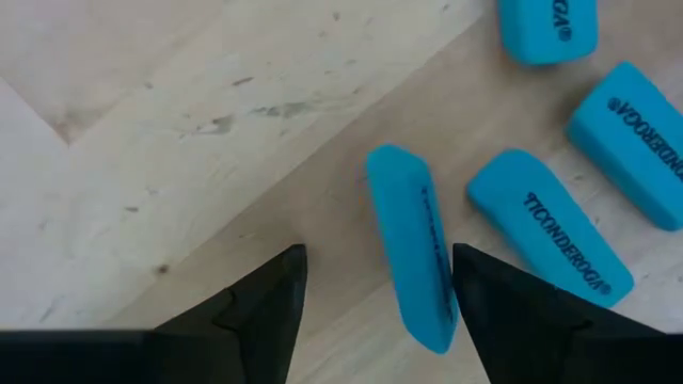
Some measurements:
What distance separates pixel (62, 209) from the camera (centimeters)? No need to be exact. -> 9 centimeters.
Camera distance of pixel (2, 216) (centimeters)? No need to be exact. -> 9 centimeters.
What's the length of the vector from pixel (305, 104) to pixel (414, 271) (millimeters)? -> 52 millimeters.
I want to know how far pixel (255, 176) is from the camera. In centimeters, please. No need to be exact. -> 10 centimeters.
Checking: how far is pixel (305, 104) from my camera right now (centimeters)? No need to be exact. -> 9 centimeters.
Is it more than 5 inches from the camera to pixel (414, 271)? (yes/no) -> No.
